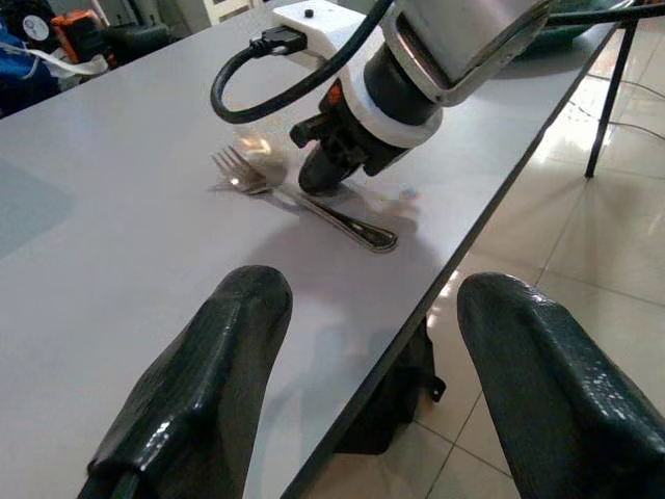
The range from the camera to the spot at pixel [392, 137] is 9.3 inches.
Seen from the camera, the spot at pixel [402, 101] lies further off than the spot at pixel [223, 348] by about 6.1 inches.
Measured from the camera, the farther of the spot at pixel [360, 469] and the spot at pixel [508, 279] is the spot at pixel [360, 469].
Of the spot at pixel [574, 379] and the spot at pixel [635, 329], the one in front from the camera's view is the spot at pixel [574, 379].
